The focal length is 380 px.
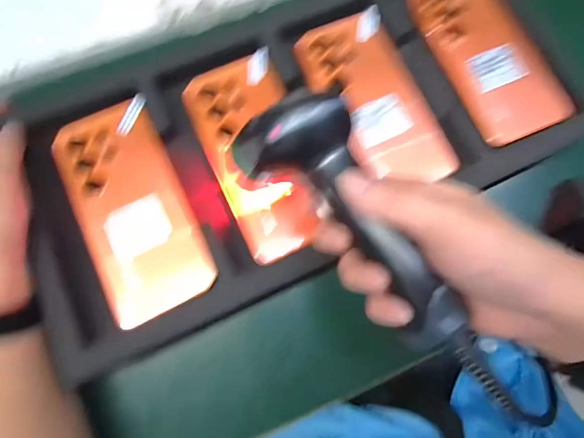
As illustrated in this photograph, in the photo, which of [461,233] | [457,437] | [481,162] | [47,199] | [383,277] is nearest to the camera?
[461,233]

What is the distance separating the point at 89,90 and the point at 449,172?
328mm

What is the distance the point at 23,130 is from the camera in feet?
0.962

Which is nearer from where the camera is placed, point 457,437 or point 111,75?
point 111,75

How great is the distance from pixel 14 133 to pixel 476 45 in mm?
400

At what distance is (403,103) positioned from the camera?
0.331 metres

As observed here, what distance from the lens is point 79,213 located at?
0.997 ft

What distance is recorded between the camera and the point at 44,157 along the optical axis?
302 mm

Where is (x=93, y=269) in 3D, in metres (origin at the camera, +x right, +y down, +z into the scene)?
(-0.154, 0.038, 0.298)

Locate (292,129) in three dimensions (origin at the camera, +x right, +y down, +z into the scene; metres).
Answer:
(0.000, -0.050, 0.210)

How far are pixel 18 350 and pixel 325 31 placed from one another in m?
0.353

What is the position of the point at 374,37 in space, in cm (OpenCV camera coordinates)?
(7.6, -16.8, 34.3)

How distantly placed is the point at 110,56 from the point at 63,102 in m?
0.069

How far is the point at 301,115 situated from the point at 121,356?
0.222m

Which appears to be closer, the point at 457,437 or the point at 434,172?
the point at 434,172

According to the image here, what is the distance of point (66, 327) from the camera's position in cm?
28.1

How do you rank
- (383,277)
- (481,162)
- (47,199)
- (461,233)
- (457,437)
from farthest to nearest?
(457,437), (481,162), (47,199), (383,277), (461,233)

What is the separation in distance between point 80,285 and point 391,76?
31.0 centimetres

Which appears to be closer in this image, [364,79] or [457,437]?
[364,79]

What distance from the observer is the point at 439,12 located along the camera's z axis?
35.5 centimetres

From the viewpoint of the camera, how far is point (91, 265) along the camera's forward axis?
11.79 inches

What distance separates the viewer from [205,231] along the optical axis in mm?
292

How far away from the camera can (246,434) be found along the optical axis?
1.097 ft
